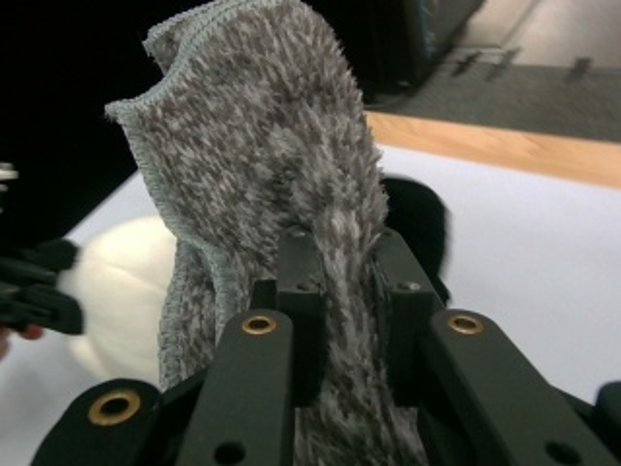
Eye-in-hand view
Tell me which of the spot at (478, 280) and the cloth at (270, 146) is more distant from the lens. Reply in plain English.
Between the spot at (478, 280) and the cloth at (270, 146), the one lying at greater depth is the spot at (478, 280).

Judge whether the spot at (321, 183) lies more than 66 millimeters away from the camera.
yes

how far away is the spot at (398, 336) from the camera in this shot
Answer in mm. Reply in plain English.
The spot at (398, 336) sits 79 millimeters from the camera.

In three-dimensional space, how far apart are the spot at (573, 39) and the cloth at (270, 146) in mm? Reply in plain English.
distance from the spot at (573, 39) to the cloth at (270, 146) is roughly 1808 millimeters

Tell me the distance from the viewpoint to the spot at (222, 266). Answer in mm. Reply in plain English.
Measured from the camera, the spot at (222, 266) is 114 millimeters away.

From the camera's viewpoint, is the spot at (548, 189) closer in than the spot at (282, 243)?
no

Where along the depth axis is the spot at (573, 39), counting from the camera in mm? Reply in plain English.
From the lens, the spot at (573, 39) is about 1504 millimeters away.

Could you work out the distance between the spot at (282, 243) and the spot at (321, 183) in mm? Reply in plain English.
The real-world distance between the spot at (282, 243) and the spot at (321, 183) is approximately 19 millimeters.

